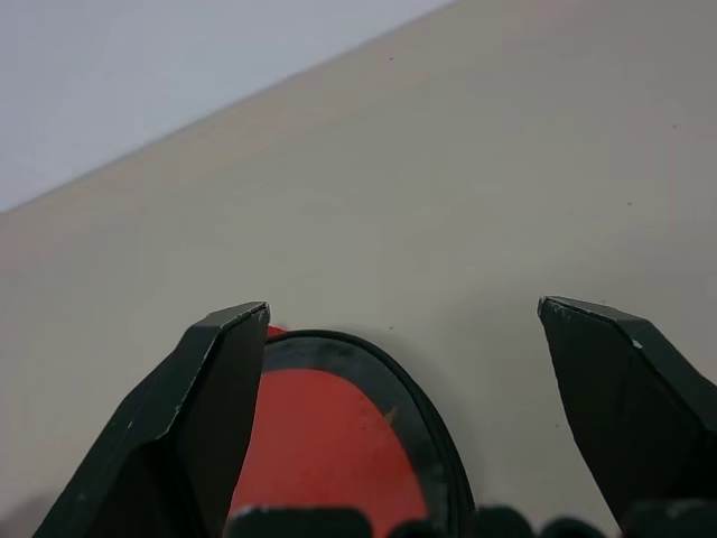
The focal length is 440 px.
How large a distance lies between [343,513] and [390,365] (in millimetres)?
134

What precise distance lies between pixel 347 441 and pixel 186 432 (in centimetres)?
12.7

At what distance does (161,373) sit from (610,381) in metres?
0.07

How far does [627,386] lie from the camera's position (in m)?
0.07

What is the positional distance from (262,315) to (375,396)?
0.320 ft

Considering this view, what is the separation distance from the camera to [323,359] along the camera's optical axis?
0.20 meters

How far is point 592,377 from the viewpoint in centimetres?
7.9

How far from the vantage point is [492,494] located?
144 millimetres

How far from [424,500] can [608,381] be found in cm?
9.5

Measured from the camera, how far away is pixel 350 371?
0.19m

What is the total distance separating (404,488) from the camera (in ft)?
0.50

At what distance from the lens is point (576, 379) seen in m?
0.09

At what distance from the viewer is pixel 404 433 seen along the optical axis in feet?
0.54

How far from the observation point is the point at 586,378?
0.08 m

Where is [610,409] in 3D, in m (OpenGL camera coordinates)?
(0.043, -0.024, -0.074)

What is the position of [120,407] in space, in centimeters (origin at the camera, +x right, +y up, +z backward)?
(-3.2, -1.9, -6.1)

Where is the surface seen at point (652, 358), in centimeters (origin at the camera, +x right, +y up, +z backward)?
(4.6, -1.4, -6.7)

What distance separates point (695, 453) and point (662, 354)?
0.01 meters
